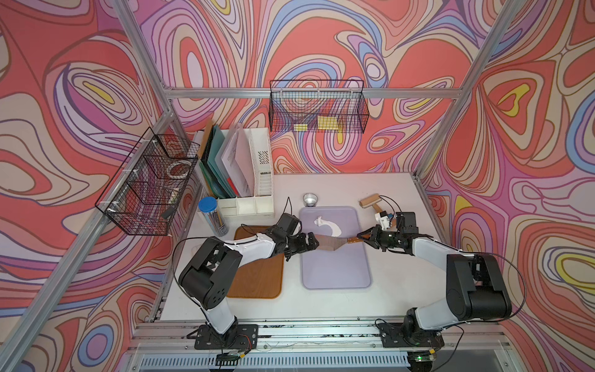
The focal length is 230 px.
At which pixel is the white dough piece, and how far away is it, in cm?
(334, 231), 99.2 cm
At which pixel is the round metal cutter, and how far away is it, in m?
(310, 199), 1.112 m
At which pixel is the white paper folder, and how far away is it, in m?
(236, 159), 0.859 m
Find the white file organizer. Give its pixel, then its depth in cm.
(260, 205), 105.4 cm
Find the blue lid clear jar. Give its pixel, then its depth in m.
(214, 218), 0.893 m
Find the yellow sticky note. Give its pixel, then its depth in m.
(324, 122), 0.917 m
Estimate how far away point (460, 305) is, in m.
0.455
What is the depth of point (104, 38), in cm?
65.4
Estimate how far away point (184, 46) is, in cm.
79.8
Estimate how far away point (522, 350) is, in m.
0.696
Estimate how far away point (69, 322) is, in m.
0.552
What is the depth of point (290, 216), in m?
0.752
